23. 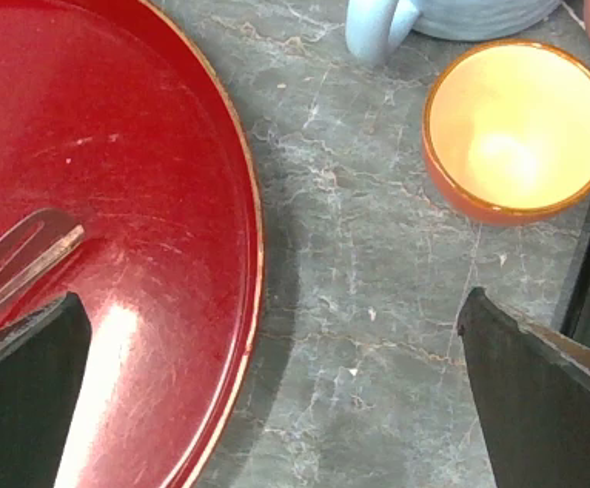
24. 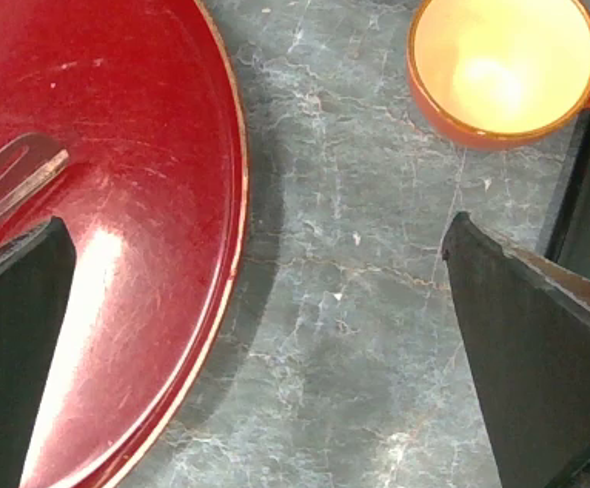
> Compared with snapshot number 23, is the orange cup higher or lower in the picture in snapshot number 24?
higher
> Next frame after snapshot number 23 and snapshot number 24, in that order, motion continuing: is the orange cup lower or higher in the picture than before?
higher
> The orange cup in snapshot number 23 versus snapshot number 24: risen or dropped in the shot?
dropped
